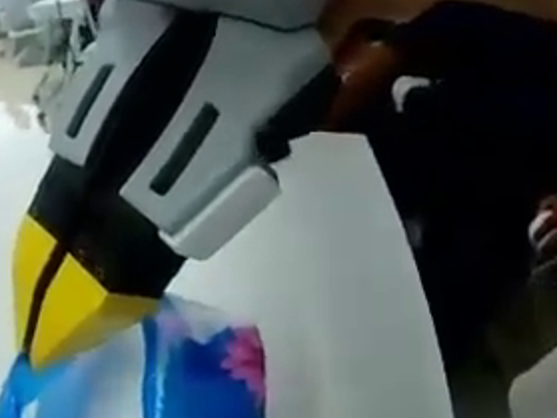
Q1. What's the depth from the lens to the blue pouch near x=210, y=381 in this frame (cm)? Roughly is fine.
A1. It's roughly 12 centimetres from the lens.

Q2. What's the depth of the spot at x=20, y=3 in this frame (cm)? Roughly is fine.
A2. It's roughly 281 centimetres from the lens.

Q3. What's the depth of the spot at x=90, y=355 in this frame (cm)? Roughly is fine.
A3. It's roughly 12 centimetres from the lens.

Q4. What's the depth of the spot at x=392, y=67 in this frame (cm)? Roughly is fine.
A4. It's roughly 92 centimetres from the lens.

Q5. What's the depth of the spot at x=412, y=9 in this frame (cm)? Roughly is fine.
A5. It's roughly 12 centimetres from the lens.

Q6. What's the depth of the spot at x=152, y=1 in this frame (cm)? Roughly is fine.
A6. It's roughly 12 centimetres from the lens.

